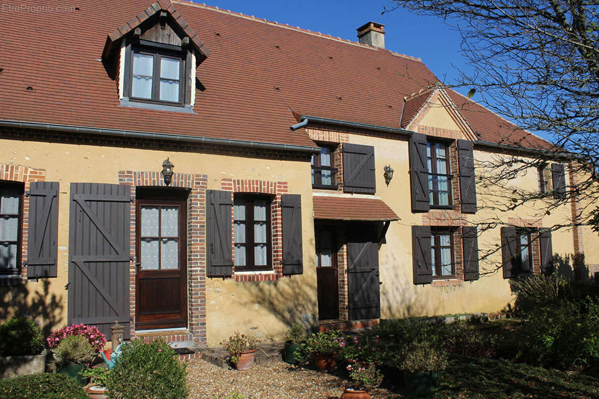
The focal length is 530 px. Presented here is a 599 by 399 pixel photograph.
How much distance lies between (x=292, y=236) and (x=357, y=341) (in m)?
2.57

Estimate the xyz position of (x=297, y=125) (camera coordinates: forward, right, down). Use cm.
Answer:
(1075, -4, -150)

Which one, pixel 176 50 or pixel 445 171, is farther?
pixel 445 171

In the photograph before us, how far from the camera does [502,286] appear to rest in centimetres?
1465

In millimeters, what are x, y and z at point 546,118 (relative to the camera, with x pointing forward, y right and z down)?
(4969, 2321, -764)

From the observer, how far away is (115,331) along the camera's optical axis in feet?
24.5

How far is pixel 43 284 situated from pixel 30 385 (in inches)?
115

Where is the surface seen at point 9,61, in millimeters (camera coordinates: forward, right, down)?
(9313, -5076, -2422)

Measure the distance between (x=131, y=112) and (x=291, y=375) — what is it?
5.28 meters

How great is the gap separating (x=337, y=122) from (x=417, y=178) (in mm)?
2679

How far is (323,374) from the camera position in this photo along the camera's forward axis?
7.72 m

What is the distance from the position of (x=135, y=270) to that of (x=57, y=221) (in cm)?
152

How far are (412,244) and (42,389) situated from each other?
30.5 ft

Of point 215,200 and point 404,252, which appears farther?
point 404,252

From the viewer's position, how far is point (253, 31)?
1442 centimetres

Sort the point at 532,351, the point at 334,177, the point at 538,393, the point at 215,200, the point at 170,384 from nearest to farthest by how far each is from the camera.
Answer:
1. the point at 170,384
2. the point at 538,393
3. the point at 532,351
4. the point at 215,200
5. the point at 334,177

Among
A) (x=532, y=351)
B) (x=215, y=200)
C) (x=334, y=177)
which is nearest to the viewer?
(x=532, y=351)

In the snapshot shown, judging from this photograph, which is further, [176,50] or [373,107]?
[373,107]

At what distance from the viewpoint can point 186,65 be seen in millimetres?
10202

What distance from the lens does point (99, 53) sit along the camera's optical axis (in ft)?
33.9

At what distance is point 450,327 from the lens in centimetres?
937

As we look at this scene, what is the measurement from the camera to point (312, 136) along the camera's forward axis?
1185 cm

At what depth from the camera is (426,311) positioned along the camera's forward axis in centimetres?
1294
